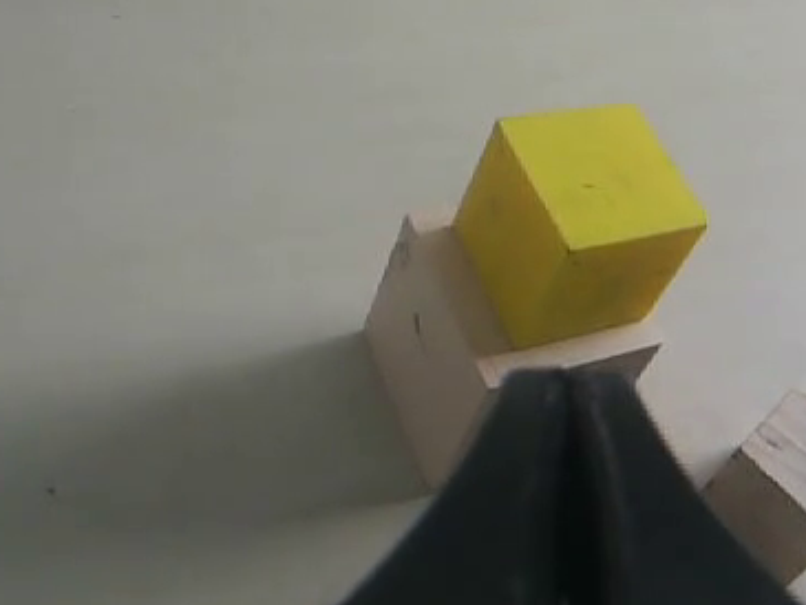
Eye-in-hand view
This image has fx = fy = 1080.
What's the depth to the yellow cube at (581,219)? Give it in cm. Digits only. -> 35.4
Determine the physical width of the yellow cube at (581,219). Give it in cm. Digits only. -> 8.1
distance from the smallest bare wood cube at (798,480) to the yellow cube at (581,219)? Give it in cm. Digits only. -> 15.2
